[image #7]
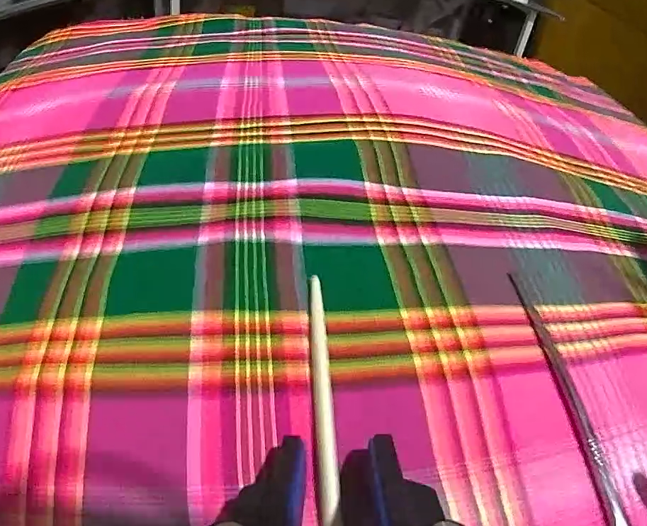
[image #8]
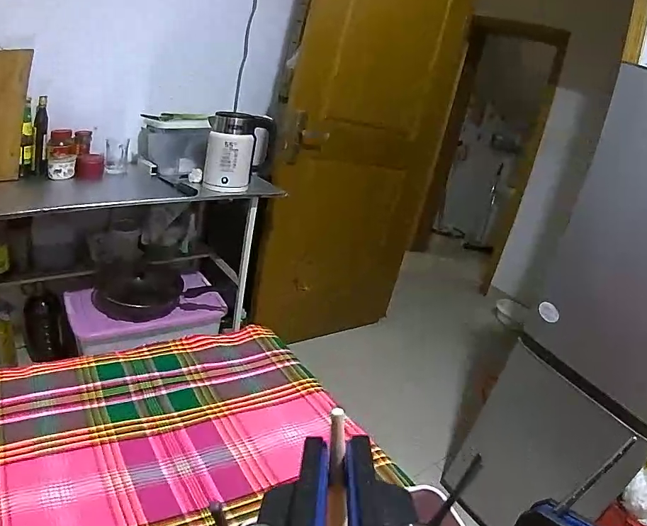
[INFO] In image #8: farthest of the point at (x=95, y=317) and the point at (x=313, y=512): the point at (x=95, y=317)
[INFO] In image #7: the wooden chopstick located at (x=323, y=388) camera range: 13.4 cm
